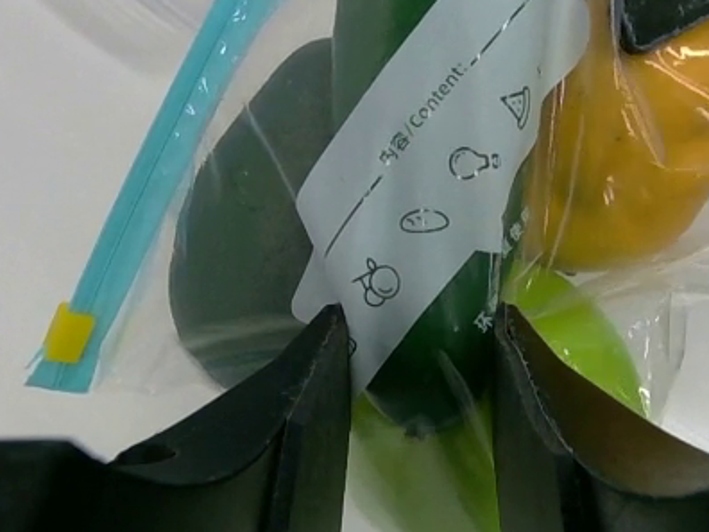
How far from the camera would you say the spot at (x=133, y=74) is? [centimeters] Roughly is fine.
51
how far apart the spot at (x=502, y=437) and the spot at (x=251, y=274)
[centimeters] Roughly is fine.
6
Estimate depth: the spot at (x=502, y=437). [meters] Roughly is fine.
0.12
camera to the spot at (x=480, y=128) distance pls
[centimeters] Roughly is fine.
12
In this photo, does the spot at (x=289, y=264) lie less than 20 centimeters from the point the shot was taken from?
Yes.
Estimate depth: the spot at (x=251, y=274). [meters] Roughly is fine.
0.15
